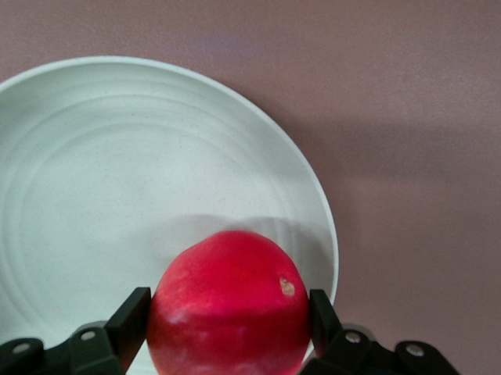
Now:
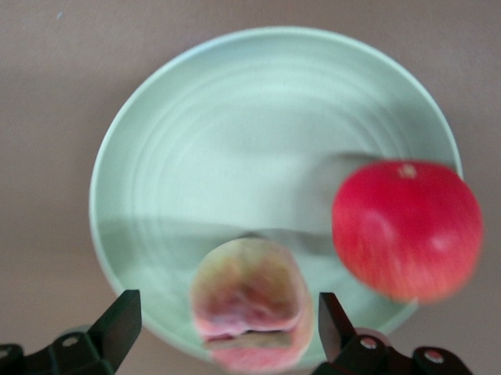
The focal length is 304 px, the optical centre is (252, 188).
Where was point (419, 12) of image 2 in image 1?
[268, 30]
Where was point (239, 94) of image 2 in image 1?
[86, 128]
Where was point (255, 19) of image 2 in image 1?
[92, 48]
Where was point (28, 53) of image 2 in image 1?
out of view
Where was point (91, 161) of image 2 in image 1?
out of view
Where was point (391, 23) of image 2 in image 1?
[240, 42]
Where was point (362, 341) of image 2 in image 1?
on the gripper
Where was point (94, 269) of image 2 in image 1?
out of view
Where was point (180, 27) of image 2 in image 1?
[15, 61]
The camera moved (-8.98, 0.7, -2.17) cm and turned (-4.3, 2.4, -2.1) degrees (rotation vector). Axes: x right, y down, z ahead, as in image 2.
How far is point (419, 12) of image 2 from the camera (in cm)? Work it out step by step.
Same point in image 1: (268, 30)
Lens distortion: small
With the camera's turn undone = (268, 30) rotated by (4.3, -2.4, 2.1) degrees = (262, 1)
Disparity in x = 262 - 419 = -157 px
Pixels from centre = 262 - 252 = 10 px
Depth = (focal length * move right - pixels from centre * move ahead) / disparity = (304 * (-8.98) - 10 * (-2.17)) / (-157) = (-2729.92 - (-21.7)) / (-157) = -2708.22 / (-157) = 17.2 cm
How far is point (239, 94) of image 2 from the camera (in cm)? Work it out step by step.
Same point in image 1: (86, 128)
Lens distortion: small
With the camera's turn undone = (86, 128) rotated by (4.3, -2.4, 2.1) degrees = (69, 96)
Disparity in x = 69 - 239 = -170 px
Pixels from centre = 69 - 252 = -183 px
Depth = (focal length * move right - pixels from centre * move ahead) / disparity = (304 * (-8.98) - (-183) * (-2.17)) / (-170) = (-2729.92 - 397.11) / (-170) = -3127.03 / (-170) = 18.4 cm
